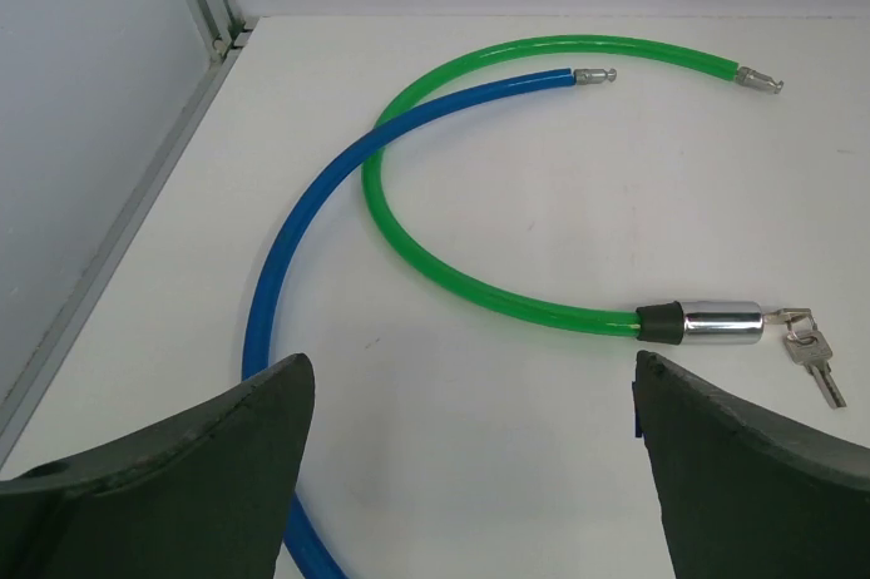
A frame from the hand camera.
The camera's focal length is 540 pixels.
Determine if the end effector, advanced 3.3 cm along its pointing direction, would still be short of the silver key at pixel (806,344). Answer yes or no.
yes
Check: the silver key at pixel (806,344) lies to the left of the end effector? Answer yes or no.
no
